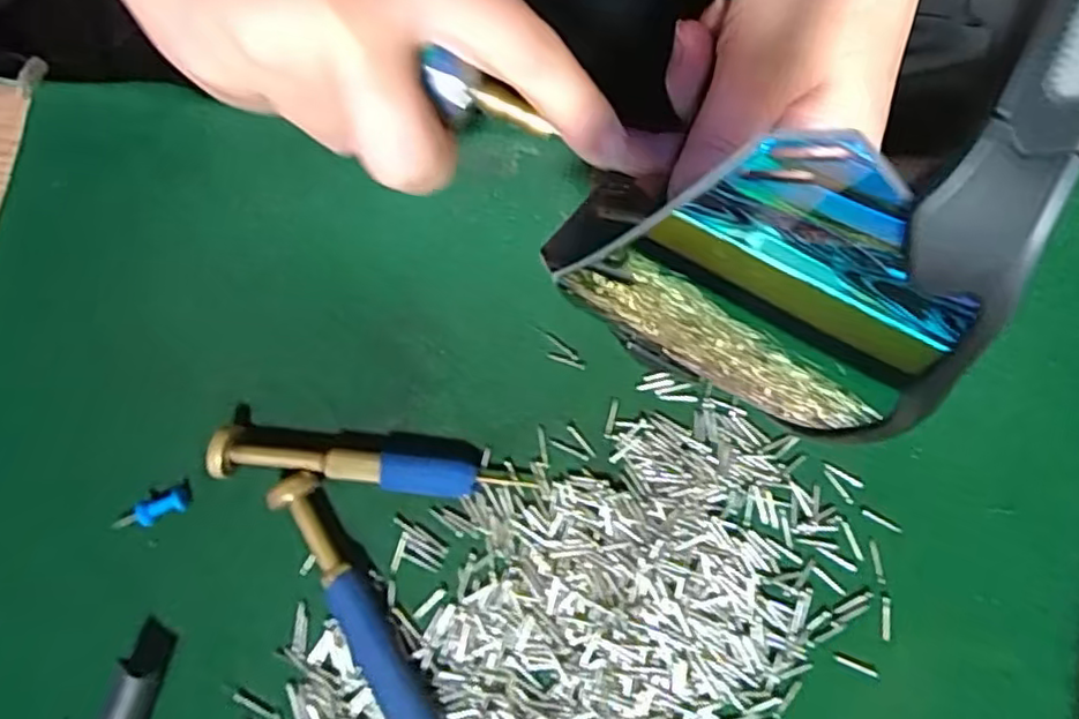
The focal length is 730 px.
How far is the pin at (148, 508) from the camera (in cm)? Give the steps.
Edge pixels: (113, 525), (192, 491)
Actual span parallel to the image plane ≈ 2.6 cm
Span in pixels = √((192 − 113)² + (525 − 491)²) = 86 px
Depth = focal length × actual span / span in pixels = 730 × 2.6 / 86 = 22.1 cm
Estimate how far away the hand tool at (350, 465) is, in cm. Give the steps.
Edge pixels: (205, 448), (530, 478)
Actual span parallel to the image plane ≈ 9.8 cm
Span in pixels = √((530 − 205)² + (478 − 448)²) = 326 px
Depth = focal length × actual span / span in pixels = 730 × 9.8 / 326 = 21.9 cm
